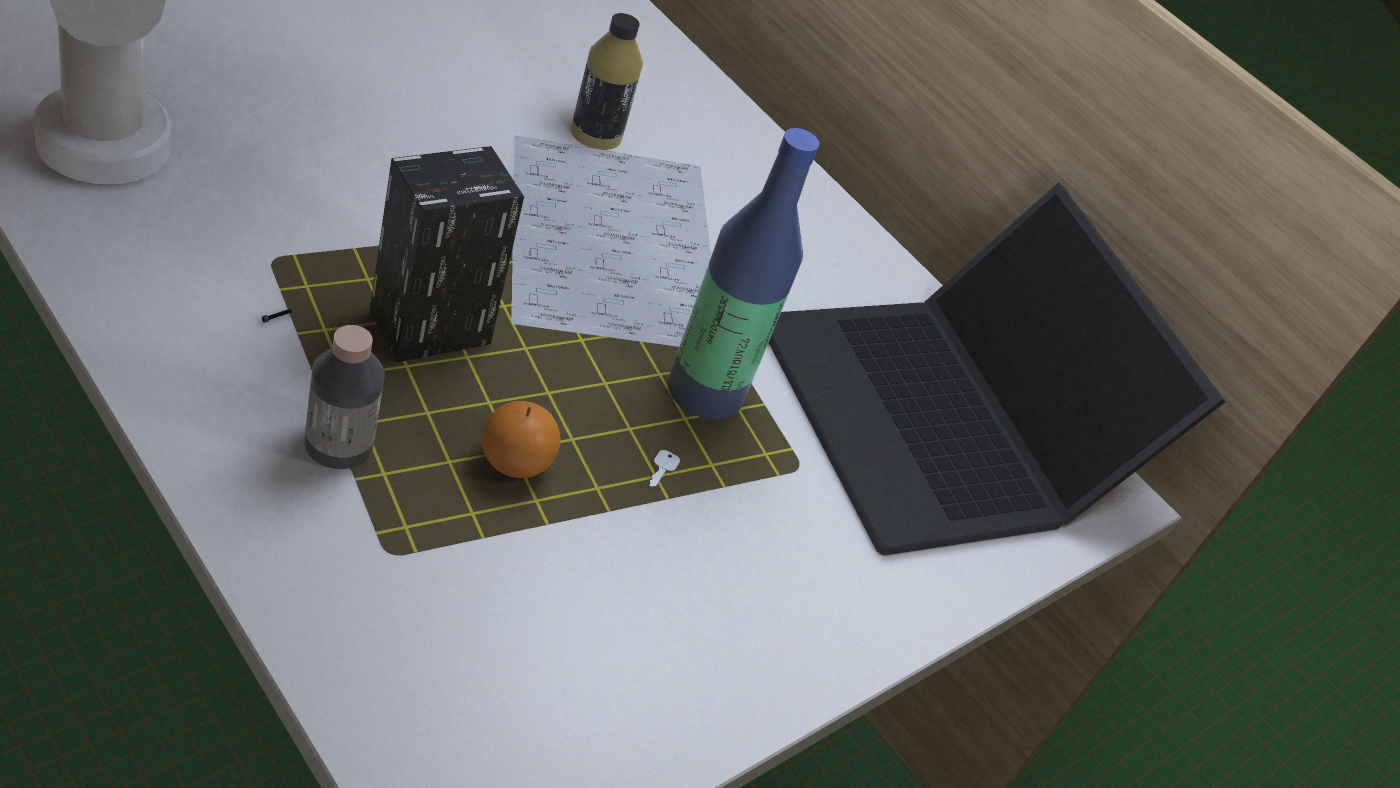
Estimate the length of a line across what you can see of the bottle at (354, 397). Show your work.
Actual size ≈ 5.6 cm
Opposite edges: (309, 392), (380, 401)
Size in pixels = sqrt((380 - 309)^2 + (401 - 392)^2) = 72 px
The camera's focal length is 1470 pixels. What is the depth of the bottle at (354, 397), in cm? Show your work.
Depth = focal length * actual size / size in pixels = 1470 * 5.6 / 72 = 114.3 cm
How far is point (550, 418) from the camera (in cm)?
125.6
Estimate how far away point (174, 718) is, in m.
1.85
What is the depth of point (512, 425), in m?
1.24
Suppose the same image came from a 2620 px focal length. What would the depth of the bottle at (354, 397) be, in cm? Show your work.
Depth = focal length * actual size / size in pixels = 2620 * 5.6 / 72 = 203.8 cm
